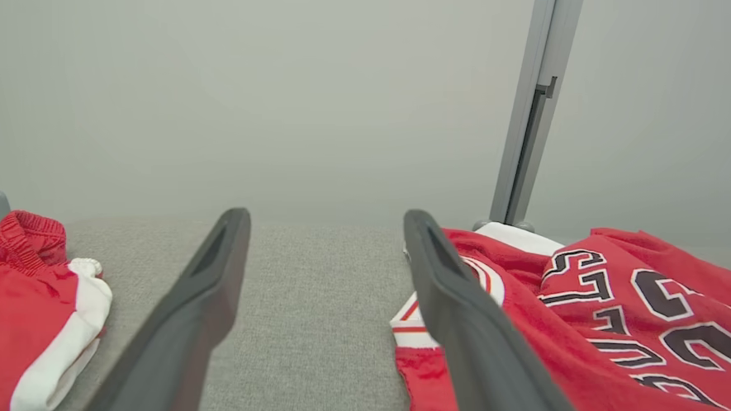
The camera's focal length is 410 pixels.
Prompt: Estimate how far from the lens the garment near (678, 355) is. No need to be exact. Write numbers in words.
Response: twenty-nine centimetres

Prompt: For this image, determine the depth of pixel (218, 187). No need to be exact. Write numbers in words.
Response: seventy-five centimetres

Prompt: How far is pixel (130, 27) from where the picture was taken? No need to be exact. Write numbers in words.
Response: sixty-three centimetres

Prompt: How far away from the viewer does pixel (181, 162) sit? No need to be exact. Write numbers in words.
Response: seventy-three centimetres

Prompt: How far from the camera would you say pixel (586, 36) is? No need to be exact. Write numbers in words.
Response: sixty-four centimetres

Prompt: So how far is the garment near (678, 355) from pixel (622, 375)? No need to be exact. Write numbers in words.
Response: eight centimetres

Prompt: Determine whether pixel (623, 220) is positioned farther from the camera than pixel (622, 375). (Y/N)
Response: Y

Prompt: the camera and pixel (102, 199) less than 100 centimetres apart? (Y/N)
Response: Y

